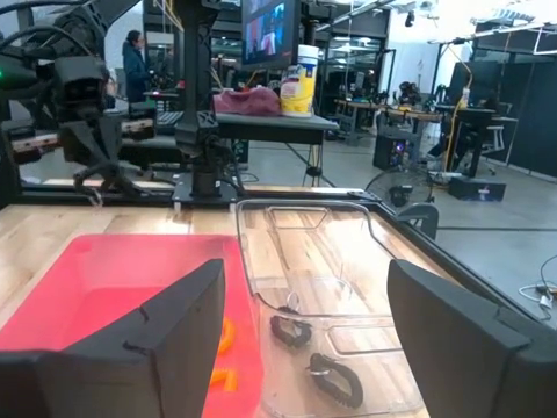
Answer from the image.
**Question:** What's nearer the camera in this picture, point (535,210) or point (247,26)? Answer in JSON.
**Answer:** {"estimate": "point (247,26)"}

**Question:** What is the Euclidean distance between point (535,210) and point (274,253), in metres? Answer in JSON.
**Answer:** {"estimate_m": 4.14}

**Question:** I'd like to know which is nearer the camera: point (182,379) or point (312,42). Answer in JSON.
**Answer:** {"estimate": "point (182,379)"}

